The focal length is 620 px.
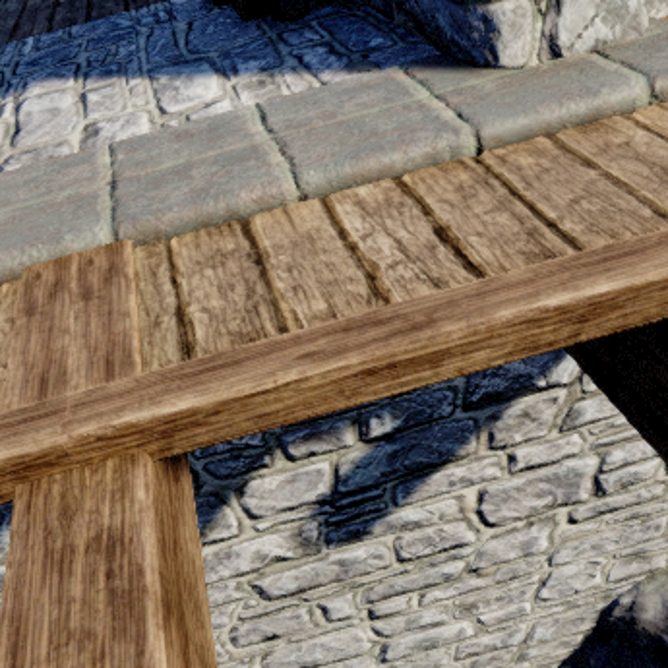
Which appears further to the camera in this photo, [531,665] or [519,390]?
[531,665]

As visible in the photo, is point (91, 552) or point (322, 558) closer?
point (91, 552)

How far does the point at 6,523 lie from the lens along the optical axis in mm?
3148

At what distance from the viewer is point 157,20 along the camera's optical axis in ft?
10.7

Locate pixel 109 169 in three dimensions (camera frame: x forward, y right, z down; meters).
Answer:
(1.94, -0.74, -0.54)

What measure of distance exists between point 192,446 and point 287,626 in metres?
3.96

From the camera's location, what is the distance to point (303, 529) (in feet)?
13.0

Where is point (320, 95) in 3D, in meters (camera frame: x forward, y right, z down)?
(2.15, -0.06, -0.83)

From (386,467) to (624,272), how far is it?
8.50 feet

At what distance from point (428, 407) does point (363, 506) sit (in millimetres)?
875

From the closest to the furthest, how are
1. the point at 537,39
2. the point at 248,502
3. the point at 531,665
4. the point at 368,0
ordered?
the point at 537,39 → the point at 368,0 → the point at 248,502 → the point at 531,665

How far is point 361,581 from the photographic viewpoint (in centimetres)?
458

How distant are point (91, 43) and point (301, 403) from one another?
2790 mm

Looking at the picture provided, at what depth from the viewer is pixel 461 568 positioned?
484cm

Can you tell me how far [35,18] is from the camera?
385cm

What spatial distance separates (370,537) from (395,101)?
119 inches

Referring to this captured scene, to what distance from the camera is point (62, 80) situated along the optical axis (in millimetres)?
2736

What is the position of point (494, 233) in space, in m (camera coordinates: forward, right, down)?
(1.56, 0.38, -0.24)

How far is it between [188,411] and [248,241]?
0.61 metres

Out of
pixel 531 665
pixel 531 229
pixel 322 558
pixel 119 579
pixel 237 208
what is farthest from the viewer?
pixel 531 665

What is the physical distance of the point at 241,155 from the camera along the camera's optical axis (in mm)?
1883

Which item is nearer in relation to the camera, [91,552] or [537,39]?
[91,552]

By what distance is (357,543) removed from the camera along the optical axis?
13.9 feet
